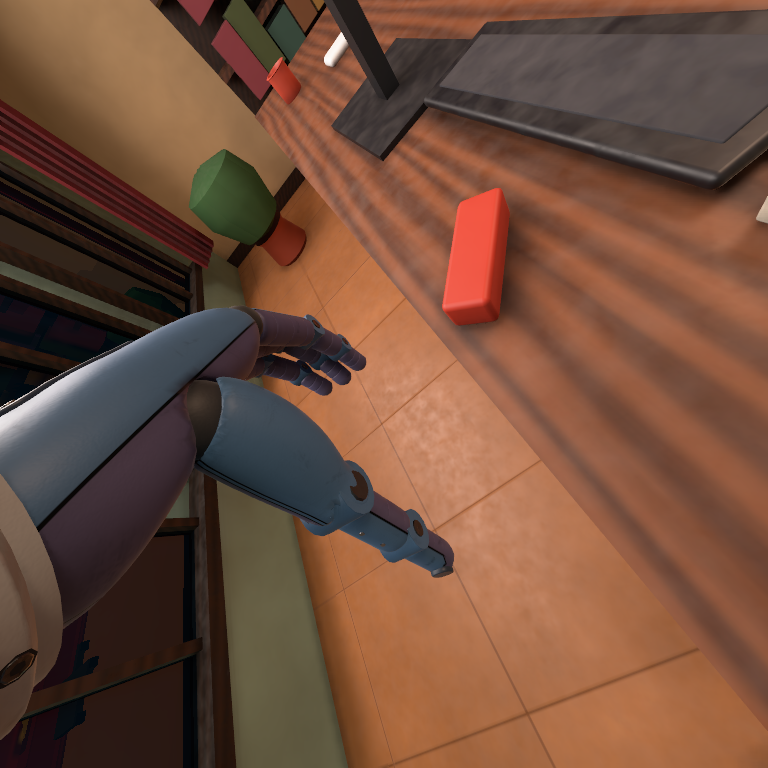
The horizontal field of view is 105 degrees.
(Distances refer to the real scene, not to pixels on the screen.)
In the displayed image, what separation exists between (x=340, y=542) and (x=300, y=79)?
199.8cm

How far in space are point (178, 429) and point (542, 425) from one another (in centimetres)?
31.7

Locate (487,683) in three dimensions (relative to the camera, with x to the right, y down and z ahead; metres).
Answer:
(0.304, 0.880, 0.860)

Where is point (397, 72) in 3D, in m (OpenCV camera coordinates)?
(0.033, -0.753, 0.707)

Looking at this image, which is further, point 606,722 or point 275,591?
point 275,591

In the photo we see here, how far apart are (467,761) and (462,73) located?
1659 millimetres

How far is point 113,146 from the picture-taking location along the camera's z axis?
2215 millimetres

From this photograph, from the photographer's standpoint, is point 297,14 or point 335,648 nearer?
point 335,648

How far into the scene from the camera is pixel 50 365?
3.526 ft

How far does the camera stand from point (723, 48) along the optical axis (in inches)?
11.21

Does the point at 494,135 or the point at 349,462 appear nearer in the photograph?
the point at 349,462

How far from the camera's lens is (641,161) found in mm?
302

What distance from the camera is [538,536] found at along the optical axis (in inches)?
35.33

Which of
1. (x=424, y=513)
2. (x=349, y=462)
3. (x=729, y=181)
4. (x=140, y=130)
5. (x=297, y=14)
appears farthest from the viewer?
(x=140, y=130)

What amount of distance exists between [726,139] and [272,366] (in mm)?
437

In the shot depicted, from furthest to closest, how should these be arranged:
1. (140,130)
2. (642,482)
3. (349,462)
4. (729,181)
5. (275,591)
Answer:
(140,130) → (275,591) → (729,181) → (642,482) → (349,462)

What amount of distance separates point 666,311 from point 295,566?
5.151 ft

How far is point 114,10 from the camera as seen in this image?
182.6 centimetres

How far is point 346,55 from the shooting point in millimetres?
993

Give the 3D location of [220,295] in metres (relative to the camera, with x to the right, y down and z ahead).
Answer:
(-1.398, -0.757, 2.504)

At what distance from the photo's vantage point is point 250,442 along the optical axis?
0.260 ft

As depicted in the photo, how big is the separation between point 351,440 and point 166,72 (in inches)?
114.49

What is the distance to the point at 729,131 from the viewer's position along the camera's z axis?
26.1cm
